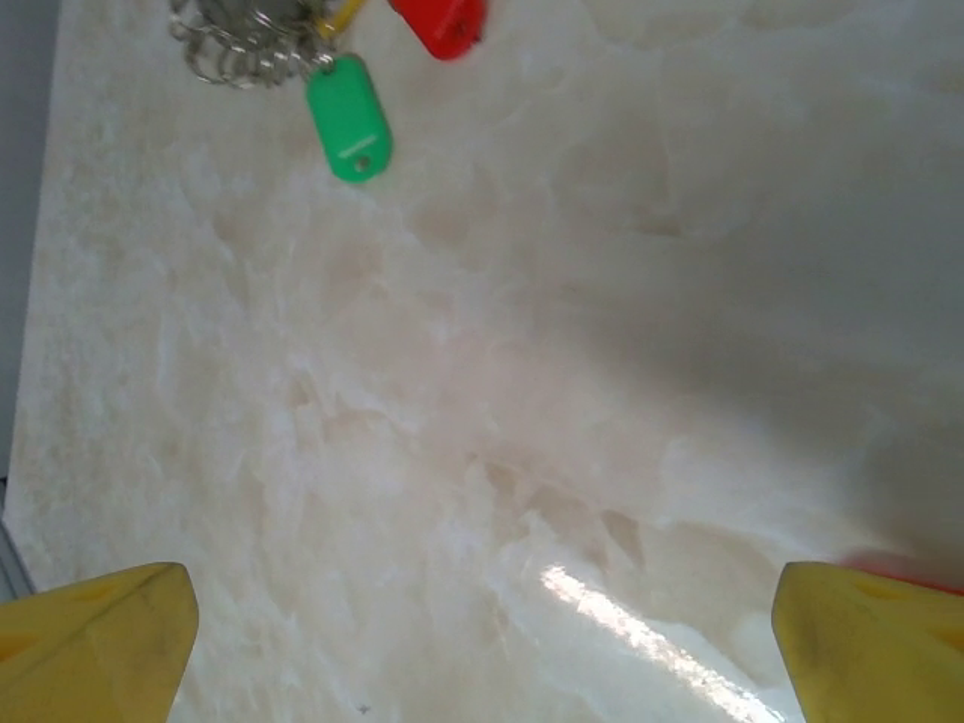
The side of the gripper that the red tag seen at 446,26 is on is the left.
In the gripper's forward direction, the gap from the tips to the red tag seen at 446,26 measures 12.6 centimetres.
Aiming the end effector at the red tag seen at 446,26 requires, in the camera image, a move up.
